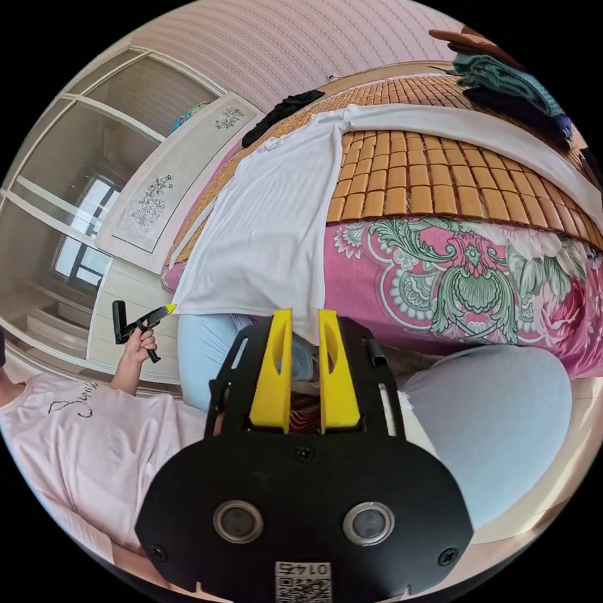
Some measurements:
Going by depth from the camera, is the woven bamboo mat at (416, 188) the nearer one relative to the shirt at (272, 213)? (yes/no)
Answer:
yes
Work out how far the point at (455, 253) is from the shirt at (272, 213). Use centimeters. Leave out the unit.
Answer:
28.9
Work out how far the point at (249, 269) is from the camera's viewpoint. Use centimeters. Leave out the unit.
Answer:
29.2
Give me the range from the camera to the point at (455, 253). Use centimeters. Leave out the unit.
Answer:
12.6
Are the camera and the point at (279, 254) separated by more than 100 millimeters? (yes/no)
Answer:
yes
